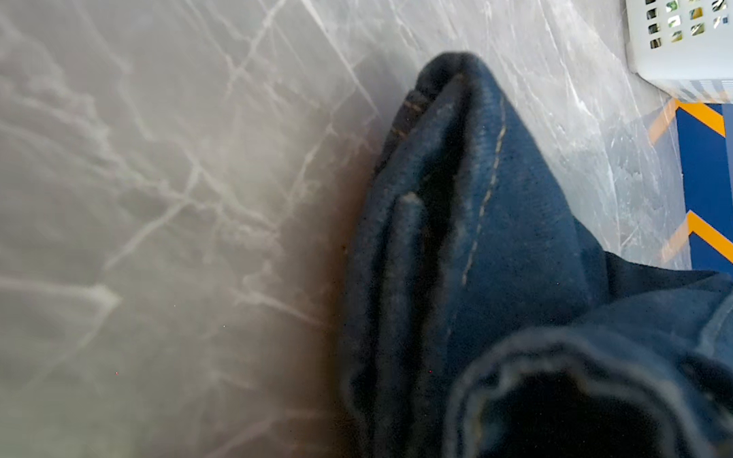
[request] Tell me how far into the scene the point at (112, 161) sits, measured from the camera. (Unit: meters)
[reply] 0.068 m
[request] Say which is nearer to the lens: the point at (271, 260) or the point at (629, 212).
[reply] the point at (271, 260)
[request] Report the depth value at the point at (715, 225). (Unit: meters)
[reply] 0.592 m
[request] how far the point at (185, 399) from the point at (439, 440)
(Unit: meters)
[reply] 0.041 m
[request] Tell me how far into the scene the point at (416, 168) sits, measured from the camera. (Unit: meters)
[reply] 0.091 m
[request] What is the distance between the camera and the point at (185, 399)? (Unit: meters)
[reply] 0.074 m
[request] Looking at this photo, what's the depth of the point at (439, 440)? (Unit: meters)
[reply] 0.076 m
